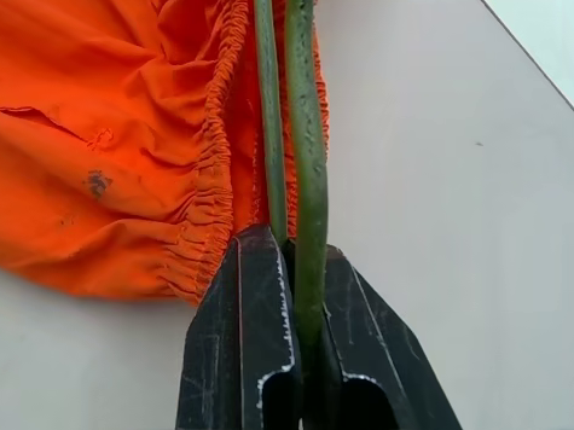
### Depth of the spot at (255, 248) from the viewer?
3.0 inches

### Which is nearer in depth, the spot at (230, 219) or the spot at (57, 38)?
the spot at (230, 219)

### What depth would a depth sensor at the camera report for the spot at (116, 146)?
5.6 inches

### From the camera, how far is the spot at (76, 29)?
6.3 inches

### Is the spot at (316, 226) at less than 1 inch from the camera?
nope

